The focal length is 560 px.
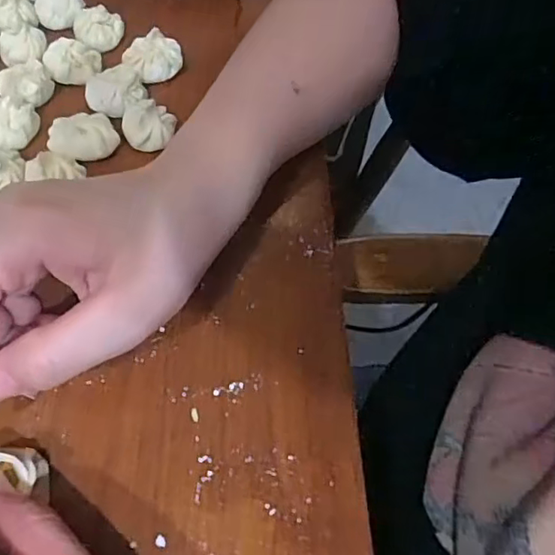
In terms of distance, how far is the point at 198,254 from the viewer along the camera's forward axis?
210mm

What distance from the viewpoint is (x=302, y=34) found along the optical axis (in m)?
0.28

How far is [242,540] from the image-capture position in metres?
0.23

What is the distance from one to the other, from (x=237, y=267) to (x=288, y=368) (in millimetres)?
53

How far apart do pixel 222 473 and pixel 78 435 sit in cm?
6.0

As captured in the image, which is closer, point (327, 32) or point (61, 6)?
point (327, 32)

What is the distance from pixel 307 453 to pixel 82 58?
242mm

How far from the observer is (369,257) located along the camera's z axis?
0.49 m

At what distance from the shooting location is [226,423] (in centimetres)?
25.1

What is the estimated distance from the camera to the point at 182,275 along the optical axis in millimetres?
205

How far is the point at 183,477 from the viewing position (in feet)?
0.78

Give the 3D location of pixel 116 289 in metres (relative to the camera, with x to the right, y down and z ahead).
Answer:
(-0.058, 0.004, 0.192)

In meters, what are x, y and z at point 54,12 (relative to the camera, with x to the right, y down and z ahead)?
(-0.141, -0.168, 0.316)

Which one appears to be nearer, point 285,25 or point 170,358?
point 170,358

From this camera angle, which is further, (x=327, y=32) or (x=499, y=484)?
(x=499, y=484)

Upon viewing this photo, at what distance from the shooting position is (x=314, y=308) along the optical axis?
11.33 inches

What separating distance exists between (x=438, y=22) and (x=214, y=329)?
21.3 centimetres

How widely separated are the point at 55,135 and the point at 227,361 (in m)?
0.15

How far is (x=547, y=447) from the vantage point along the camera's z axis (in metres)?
0.30

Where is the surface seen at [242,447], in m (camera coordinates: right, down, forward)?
(-0.018, 0.068, 0.249)

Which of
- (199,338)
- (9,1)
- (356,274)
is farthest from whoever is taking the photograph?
(356,274)

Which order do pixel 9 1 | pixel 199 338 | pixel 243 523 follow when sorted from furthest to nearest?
pixel 9 1 > pixel 199 338 > pixel 243 523

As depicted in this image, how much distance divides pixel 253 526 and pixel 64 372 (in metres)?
0.10
